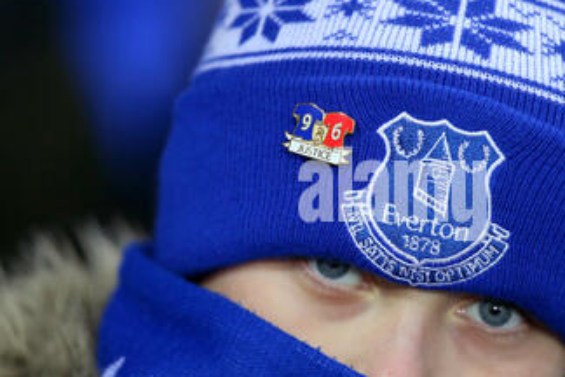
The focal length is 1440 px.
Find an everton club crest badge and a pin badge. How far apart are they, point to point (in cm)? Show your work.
Everton club crest badge: pixel (429, 205), depth ~ 52.3 cm
Pin badge: pixel (319, 135), depth ~ 53.1 cm
Difference across the image ~ 4.8 cm
Depth difference = 53.1 - 52.3 = 0.8 cm
Total distance = sqrt(difference across the image**2 + depth difference**2) = sqrt(4.8**2 + 0.8**2) = 4.9 cm
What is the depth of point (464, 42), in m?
0.538
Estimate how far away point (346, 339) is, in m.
0.536
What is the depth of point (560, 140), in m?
0.534
